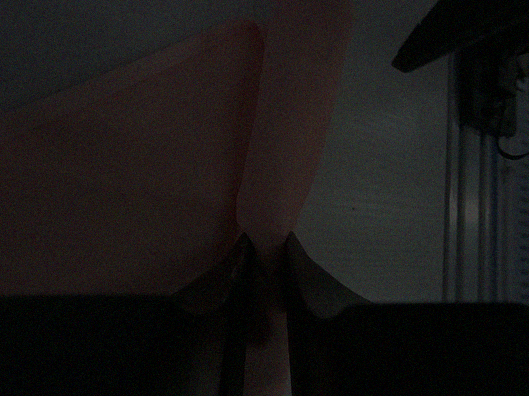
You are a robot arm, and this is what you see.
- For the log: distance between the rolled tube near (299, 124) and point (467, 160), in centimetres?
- 18.8 centimeters.
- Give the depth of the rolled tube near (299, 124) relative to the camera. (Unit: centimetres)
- 14.2 centimeters.
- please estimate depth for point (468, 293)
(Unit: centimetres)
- 25.0 centimeters.
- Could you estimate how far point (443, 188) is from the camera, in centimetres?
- 24.3 centimeters.
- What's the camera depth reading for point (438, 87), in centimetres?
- 24.8 centimeters.
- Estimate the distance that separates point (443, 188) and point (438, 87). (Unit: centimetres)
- 7.7 centimeters.
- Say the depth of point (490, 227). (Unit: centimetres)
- 26.8 centimeters.
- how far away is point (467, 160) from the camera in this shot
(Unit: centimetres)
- 26.0 centimeters.
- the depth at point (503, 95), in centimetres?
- 27.4 centimeters.
